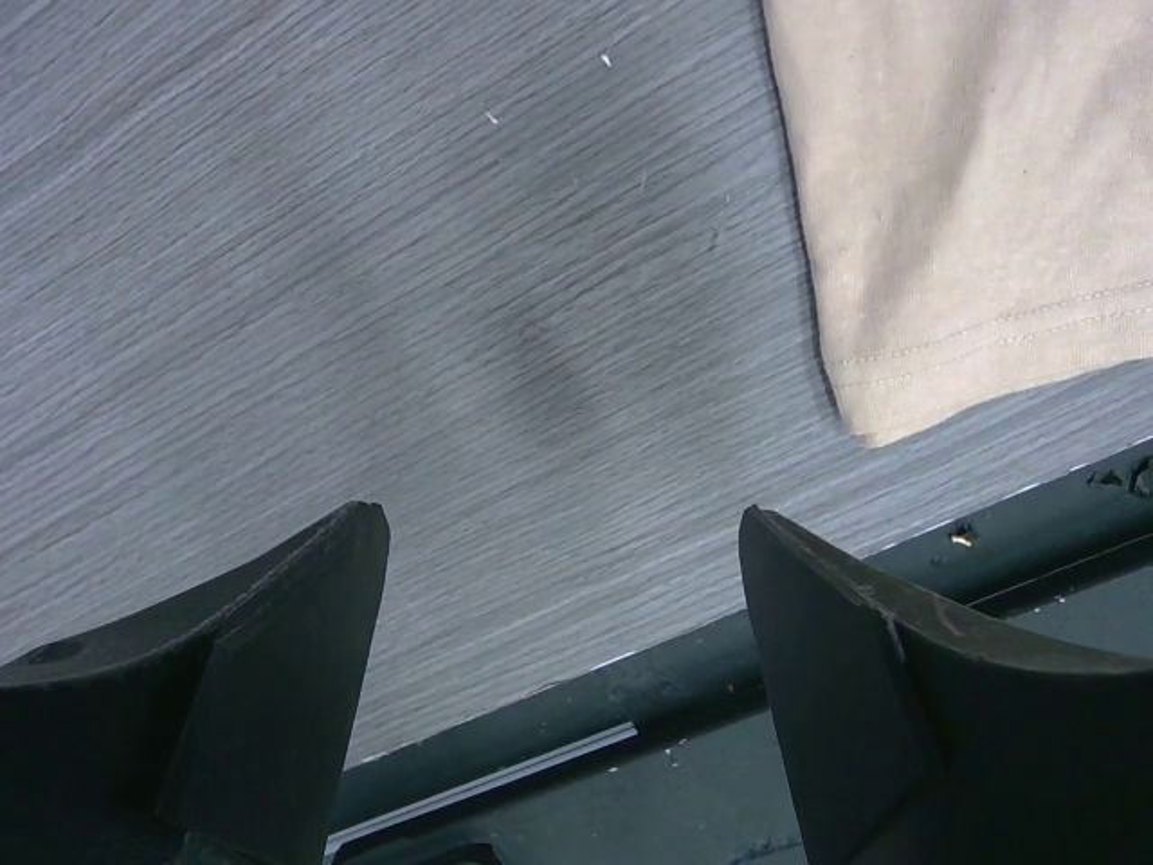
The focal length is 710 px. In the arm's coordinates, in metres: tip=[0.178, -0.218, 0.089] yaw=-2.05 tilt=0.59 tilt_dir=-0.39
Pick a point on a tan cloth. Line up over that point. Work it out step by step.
Tan cloth: at (970, 139)
Going straight down, the gripper lands at: (579, 425)
Error right in the image ≈ 0.103 m
Error up in the image ≈ 0.083 m
Image right, in the arm's axes = (cos(yaw), sin(yaw)) = (cos(-2.05), sin(-2.05)) = (-0.461, -0.887)
Image up, in the arm's axes = (-sin(yaw), cos(yaw)) = (0.887, -0.461)
Move = error right × image right + error up × image up = 0.103 × (-0.461, -0.887) + 0.083 × (0.887, -0.461) = (0.026, -0.130) m
Target = tip + move = (0.178, -0.218) + (0.026, -0.130) = (0.204, -0.348) m
Length of the move = √(0.026² + (-0.130)²) = 0.133 m
Lined up before moving (within 0.02 m)? 0.133 ≥ 0.02, so no
